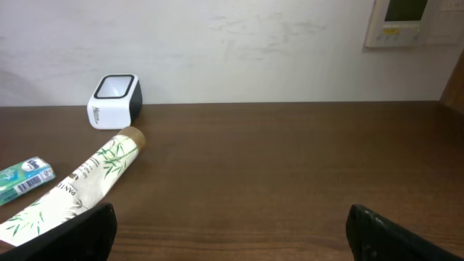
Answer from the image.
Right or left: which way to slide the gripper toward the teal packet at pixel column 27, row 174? left
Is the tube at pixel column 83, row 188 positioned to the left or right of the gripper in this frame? left
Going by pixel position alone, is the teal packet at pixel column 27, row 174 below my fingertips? no
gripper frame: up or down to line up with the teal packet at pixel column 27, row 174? down
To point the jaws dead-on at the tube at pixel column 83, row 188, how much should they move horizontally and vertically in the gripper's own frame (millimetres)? 189 millimetres left, 122 millimetres down
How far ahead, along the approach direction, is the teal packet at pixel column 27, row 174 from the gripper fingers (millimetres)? 211 millimetres
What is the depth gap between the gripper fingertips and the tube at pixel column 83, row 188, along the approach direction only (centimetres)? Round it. 17 centimetres
